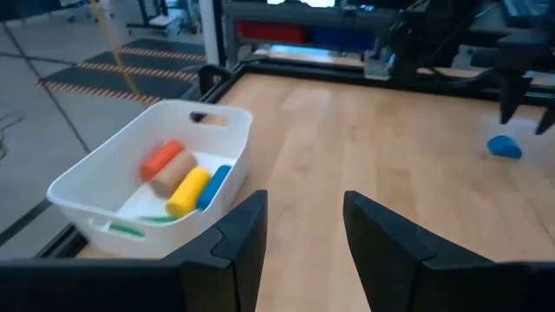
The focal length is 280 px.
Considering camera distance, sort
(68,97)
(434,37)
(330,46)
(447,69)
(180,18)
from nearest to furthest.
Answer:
1. (434,37)
2. (447,69)
3. (330,46)
4. (68,97)
5. (180,18)

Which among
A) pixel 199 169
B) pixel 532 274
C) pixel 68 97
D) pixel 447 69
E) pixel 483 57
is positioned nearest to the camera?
pixel 532 274

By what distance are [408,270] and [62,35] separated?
495.1cm

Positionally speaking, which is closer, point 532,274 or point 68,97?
point 532,274

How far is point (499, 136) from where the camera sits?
44.3 centimetres

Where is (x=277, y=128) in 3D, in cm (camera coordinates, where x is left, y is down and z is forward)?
(0.3, -5.1, 48.2)

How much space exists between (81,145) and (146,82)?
0.988 metres

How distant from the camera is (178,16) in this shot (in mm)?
3891

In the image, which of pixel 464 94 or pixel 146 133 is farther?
pixel 464 94

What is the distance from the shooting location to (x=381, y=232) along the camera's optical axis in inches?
2.96

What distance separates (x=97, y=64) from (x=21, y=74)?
2.163 feet

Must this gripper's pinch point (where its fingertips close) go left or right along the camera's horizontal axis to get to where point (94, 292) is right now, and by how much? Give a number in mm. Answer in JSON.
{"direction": "left", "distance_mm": 33}

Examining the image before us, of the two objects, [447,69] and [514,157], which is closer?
[514,157]

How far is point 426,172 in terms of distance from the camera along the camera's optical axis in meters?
0.399

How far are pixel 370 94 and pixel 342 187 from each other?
311mm

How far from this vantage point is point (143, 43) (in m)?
3.511

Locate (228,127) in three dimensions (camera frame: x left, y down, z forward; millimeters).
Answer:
(69, -42, 378)

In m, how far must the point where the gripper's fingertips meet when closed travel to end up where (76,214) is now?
0.229

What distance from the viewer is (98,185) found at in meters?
0.294

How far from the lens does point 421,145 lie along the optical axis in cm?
45.2

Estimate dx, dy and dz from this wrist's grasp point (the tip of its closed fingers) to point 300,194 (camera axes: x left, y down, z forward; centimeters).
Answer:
(-1.6, 2.6, 24.9)

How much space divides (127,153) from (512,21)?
107.4cm

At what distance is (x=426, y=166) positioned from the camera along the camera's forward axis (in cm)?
41.0

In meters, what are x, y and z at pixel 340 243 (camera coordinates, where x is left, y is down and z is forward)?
(-0.065, 0.091, 0.302)

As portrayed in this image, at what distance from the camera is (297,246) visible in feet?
0.975

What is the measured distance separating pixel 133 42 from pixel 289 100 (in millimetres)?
3750

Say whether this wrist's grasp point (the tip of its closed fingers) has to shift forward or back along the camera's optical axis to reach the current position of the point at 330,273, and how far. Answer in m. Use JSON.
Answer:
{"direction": "forward", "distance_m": 0.165}
